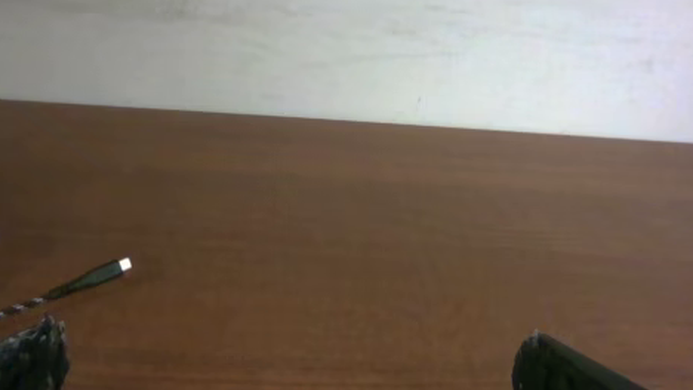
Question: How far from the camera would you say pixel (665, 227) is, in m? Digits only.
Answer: 0.48

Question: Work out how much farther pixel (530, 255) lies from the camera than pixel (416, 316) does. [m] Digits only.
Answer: 0.08

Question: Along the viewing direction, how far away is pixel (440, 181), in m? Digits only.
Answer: 0.51

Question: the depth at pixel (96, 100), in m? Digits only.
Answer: 0.59

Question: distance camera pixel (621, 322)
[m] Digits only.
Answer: 0.36

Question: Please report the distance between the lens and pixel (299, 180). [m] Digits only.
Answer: 0.48

